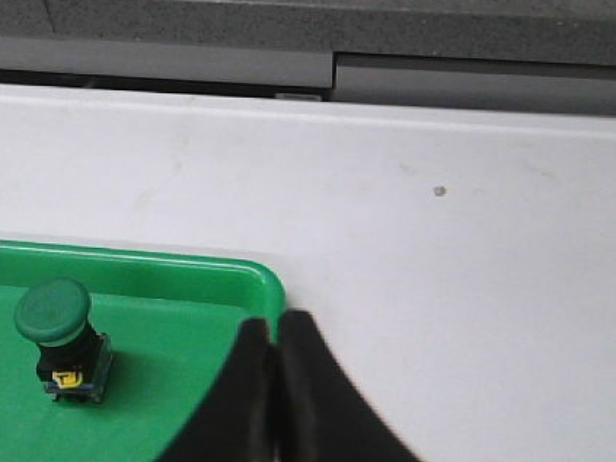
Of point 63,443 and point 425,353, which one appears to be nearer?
point 63,443

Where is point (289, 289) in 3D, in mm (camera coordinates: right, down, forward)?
(-13, 38, 476)

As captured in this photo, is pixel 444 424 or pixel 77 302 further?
pixel 444 424

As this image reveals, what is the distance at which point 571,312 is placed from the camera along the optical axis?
470 mm

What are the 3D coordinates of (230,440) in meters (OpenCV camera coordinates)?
(-0.008, 0.022, 0.079)

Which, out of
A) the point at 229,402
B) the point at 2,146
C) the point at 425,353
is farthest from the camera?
the point at 2,146

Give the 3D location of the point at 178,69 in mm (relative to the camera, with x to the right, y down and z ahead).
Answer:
(-111, -138, 601)

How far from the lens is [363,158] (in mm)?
555

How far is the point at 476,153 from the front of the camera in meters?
0.560

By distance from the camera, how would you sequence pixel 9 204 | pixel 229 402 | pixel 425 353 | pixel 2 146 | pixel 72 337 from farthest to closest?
pixel 2 146
pixel 9 204
pixel 425 353
pixel 72 337
pixel 229 402

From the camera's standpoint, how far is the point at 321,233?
0.507m

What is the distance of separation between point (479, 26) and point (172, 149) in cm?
25.0

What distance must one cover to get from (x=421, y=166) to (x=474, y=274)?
0.103 m

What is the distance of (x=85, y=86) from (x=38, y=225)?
0.160 metres

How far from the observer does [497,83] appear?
576mm

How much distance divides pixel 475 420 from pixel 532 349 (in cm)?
6.2

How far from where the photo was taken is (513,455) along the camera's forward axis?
0.410 m

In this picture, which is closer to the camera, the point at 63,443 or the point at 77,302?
the point at 77,302

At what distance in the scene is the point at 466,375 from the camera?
1.445 ft

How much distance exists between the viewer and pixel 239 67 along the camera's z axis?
1.926 ft

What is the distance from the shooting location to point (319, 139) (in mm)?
568

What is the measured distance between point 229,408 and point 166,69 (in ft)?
1.807

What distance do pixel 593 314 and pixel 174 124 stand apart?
1.108 ft
